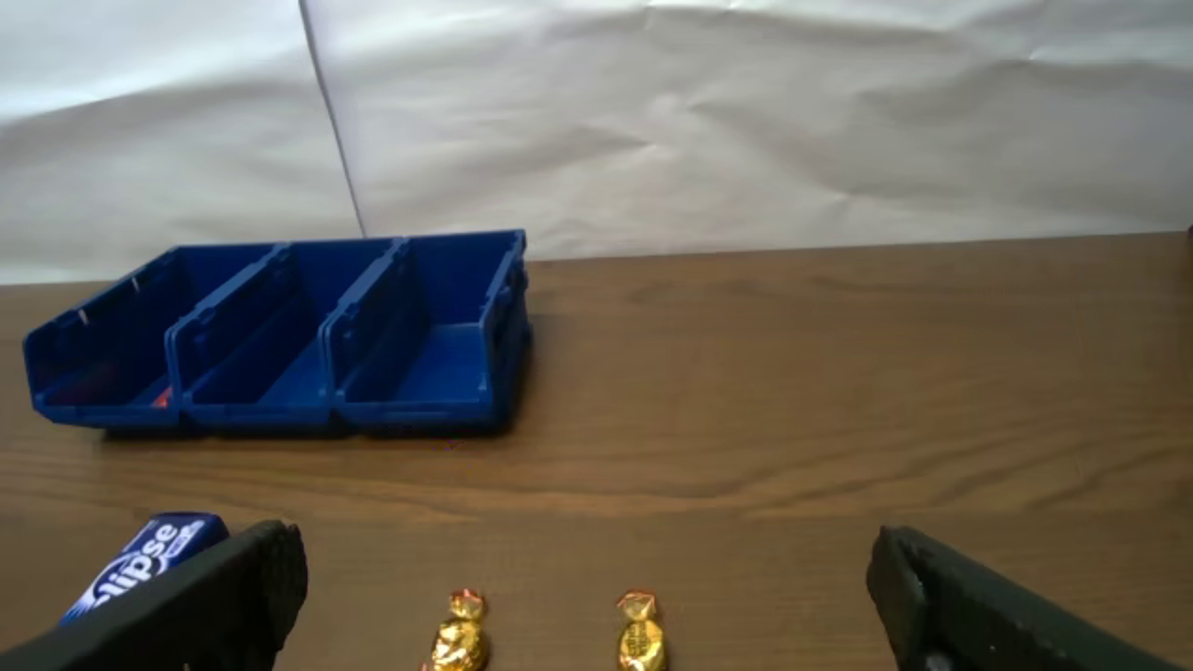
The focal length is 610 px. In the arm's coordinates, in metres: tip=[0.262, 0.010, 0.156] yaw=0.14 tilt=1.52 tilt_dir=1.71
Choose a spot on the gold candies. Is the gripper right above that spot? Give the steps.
Gold candies: at (461, 630)
Going straight down, the gripper lands: below the picture
Gap right in the picture ≈ -0.071 m
Gap up in the picture ≈ 0.087 m
Picture right, in the arm's axes = (cos(yaw), sin(yaw)) = (cos(0.14), sin(0.14)) = (0.990, 0.140)
Picture up, in the arm's axes = (-sin(yaw), cos(yaw)) = (-0.140, 0.990)
Move = gap right × picture right + gap up × picture up = -0.071 × (0.990, 0.140) + 0.087 × (-0.140, 0.990) = (-0.082, 0.076) m
Goal = tip + move = (0.262, 0.010) + (-0.082, 0.076) = (0.180, 0.086) m
Distance to move = √((-0.082)² + 0.076²) = 0.112 m
Lined up (within 0.02 m)? 0.112 ≥ 0.02, so no
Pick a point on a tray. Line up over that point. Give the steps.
Tray: at (450, 375)
Going straight down, the gripper lands: below the picture
Gap right in the picture ≈ -0.125 m
Gap up in the picture ≈ 0.301 m
Picture right, in the arm's axes = (cos(yaw), sin(yaw)) = (cos(0.14), sin(0.14)) = (0.990, 0.140)
Picture up, in the arm's axes = (-sin(yaw), cos(yaw)) = (-0.140, 0.990)
Move = gap right × picture right + gap up × picture up = -0.125 × (0.990, 0.140) + 0.301 × (-0.140, 0.990) = (-0.166, 0.280) m
Goal = tip + move = (0.262, 0.010) + (-0.166, 0.280) = (0.096, 0.290) m
Distance to move = √((-0.166)² + 0.280²) = 0.326 m
Lined up already (within 0.02 m)? 0.326 ≥ 0.02, so no
